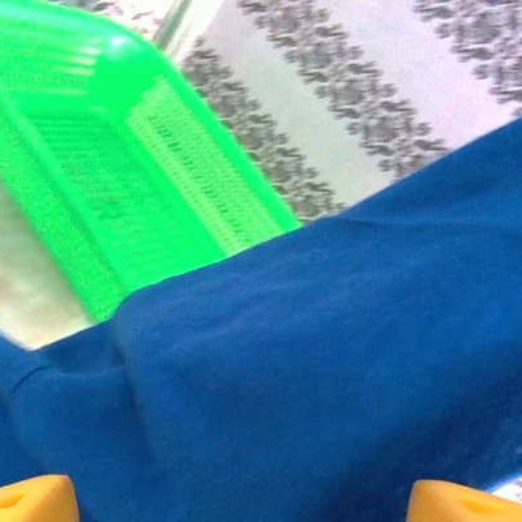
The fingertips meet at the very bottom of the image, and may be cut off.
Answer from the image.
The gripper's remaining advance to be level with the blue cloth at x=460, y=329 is 0.03m.
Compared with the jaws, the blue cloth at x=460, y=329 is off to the right.
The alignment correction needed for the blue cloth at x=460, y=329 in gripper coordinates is 0.05m right and 0.02m up.
